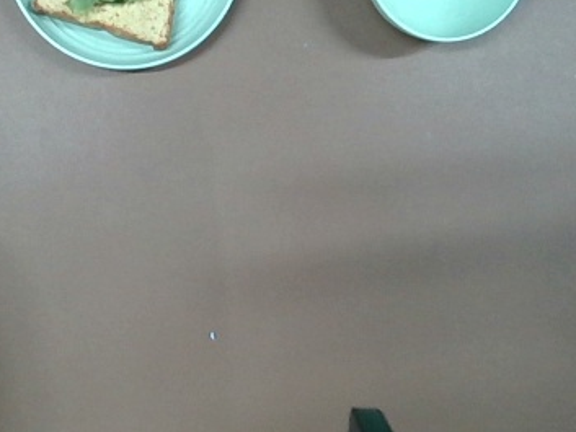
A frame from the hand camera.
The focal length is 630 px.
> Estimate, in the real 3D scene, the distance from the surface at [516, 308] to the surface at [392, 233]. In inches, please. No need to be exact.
Somewhere around 5 inches.
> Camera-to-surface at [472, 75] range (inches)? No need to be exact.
The camera is 23 inches from the surface at [472, 75].
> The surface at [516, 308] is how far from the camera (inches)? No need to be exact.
The depth is 24 inches.
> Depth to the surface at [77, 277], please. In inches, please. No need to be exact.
The camera is 22 inches from the surface at [77, 277].
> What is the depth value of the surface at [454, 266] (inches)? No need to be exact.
The depth is 24 inches.
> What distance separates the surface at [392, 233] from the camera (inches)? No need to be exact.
23 inches or so.
